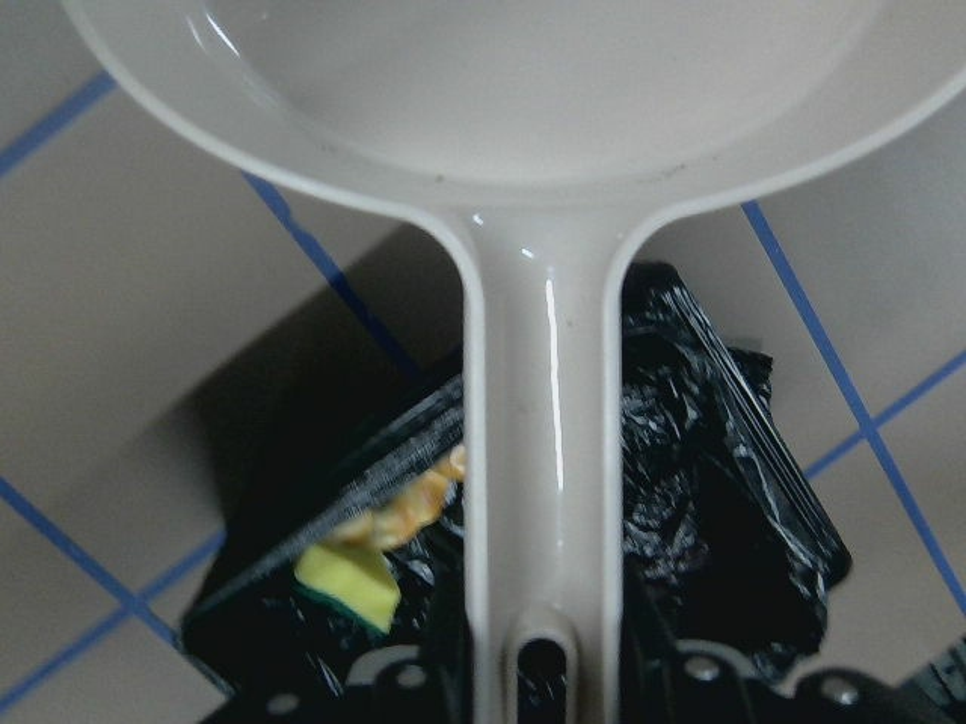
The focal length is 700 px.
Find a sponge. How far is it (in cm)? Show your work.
Location: (347, 576)
Edges: (336, 608), (367, 548)
Span in the image = √((367 − 336)² + (608 − 548)²) = 68 px
True span ≈ 4.0 cm
Distance = focal length × true span / span in the image = 700 × 4.0 / 68 = 41.2 cm
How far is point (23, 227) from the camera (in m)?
0.381
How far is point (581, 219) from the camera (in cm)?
14.5
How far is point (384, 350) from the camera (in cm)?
43.5
